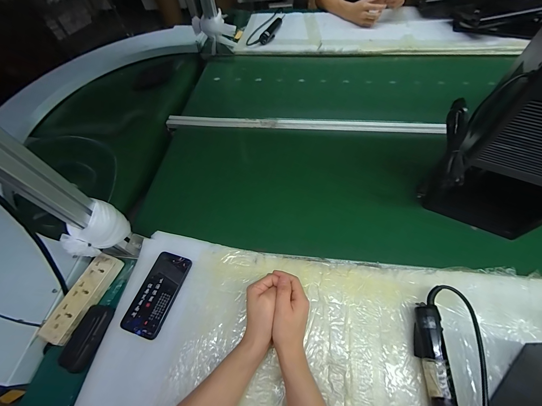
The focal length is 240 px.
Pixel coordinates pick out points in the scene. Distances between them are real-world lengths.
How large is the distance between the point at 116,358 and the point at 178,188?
16.31 inches

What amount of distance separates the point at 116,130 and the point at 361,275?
866 millimetres

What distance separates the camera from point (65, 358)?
0.431 m

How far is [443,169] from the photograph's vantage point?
42.5 centimetres

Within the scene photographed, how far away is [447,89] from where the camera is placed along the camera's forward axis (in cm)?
80.5

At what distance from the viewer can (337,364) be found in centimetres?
41.9

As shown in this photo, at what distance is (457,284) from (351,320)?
21.9cm

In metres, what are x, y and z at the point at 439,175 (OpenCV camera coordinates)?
(0.303, -0.050, 0.438)

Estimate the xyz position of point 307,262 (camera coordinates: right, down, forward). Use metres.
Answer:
(0.077, 0.125, 0.512)

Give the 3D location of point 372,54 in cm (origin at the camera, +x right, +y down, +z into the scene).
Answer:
(39.8, -58.4, 95.8)

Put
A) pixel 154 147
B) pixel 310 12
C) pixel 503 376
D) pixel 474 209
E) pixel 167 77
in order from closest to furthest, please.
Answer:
pixel 503 376 < pixel 474 209 < pixel 154 147 < pixel 167 77 < pixel 310 12

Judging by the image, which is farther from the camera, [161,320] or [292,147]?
[292,147]

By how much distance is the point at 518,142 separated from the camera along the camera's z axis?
38.3cm

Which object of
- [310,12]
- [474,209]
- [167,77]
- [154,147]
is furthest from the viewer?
[310,12]

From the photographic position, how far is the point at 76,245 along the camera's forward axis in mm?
422

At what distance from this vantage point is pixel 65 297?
48.5 centimetres

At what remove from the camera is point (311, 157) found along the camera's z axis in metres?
0.795

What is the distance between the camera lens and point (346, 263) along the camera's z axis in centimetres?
51.2

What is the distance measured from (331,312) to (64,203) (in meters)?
0.490

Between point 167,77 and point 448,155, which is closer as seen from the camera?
point 448,155

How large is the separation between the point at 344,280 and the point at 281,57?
2.901 ft

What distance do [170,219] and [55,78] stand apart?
0.809 meters

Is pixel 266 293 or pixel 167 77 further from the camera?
pixel 167 77
